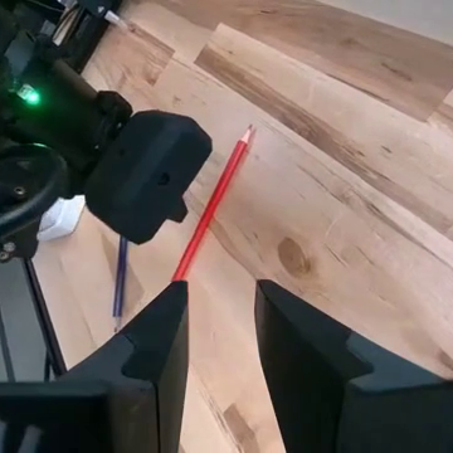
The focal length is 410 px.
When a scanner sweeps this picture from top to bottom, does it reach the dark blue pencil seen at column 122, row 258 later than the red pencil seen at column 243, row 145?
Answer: yes
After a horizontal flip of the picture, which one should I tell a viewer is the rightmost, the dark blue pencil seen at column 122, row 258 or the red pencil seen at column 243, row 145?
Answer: the dark blue pencil
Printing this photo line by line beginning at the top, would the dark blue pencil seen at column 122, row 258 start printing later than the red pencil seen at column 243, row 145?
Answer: yes
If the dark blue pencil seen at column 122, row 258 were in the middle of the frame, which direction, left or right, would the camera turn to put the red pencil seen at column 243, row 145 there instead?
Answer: right
